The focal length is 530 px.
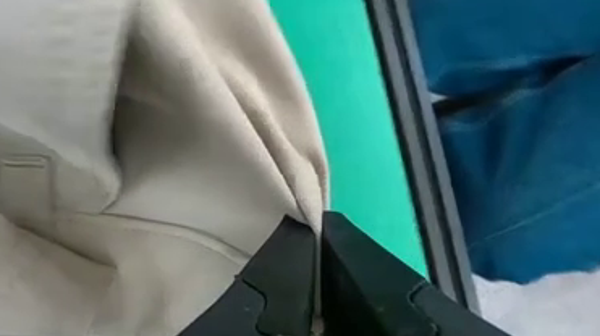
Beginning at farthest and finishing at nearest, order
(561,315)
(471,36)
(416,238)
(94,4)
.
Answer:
(561,315), (471,36), (416,238), (94,4)

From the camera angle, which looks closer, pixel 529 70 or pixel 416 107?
pixel 416 107

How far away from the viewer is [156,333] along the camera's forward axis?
130 millimetres

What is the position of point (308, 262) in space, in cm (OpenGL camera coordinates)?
(0.1, -1.4, -8.2)

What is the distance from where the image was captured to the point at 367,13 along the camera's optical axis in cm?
26.2

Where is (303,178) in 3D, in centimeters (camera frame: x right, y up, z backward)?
(0.0, -0.2, -10.3)

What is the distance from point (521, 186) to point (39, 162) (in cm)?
58.2

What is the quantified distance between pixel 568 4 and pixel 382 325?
626 mm

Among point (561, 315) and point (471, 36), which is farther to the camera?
point (561, 315)

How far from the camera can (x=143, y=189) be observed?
12.6 centimetres

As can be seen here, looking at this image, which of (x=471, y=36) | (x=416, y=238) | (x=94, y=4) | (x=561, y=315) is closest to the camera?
(x=94, y=4)

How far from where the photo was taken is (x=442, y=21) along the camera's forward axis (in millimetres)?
563

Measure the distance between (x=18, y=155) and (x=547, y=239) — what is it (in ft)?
2.022

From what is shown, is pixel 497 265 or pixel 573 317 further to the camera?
pixel 573 317

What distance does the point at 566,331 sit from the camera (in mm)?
1405

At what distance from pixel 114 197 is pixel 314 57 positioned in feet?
0.463

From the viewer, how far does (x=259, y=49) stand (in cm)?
11.0

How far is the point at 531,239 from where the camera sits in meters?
0.621

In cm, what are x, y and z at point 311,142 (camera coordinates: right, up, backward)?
(0.2, 0.5, -11.1)

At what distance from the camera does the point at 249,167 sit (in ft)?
0.347

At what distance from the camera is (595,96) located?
0.620 m

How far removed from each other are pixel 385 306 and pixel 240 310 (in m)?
0.018

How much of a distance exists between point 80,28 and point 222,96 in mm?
33
